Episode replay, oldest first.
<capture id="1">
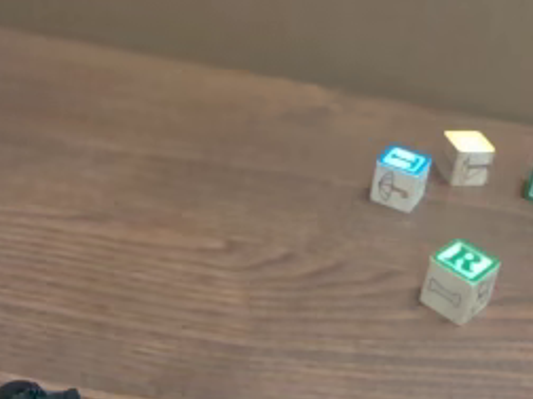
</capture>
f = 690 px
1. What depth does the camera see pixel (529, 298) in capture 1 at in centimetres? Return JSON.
{"value_cm": 38.5}
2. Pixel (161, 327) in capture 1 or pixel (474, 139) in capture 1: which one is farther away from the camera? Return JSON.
{"value": "pixel (474, 139) in capture 1"}
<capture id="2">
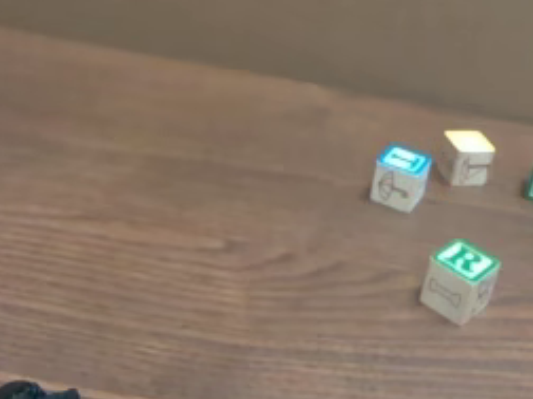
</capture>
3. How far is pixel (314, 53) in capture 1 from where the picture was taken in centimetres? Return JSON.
{"value_cm": 61.9}
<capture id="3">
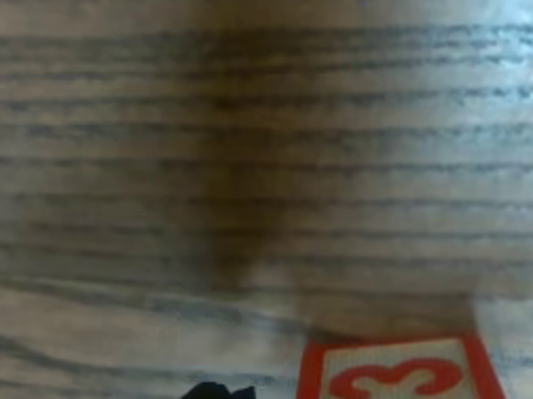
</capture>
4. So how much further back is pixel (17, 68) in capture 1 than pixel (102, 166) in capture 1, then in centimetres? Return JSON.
{"value_cm": 11.4}
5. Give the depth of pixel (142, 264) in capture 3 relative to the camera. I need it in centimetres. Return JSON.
{"value_cm": 11.9}
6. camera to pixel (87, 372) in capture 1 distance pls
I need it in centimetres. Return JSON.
{"value_cm": 32.2}
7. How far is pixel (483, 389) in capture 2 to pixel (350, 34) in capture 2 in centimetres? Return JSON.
{"value_cm": 36.5}
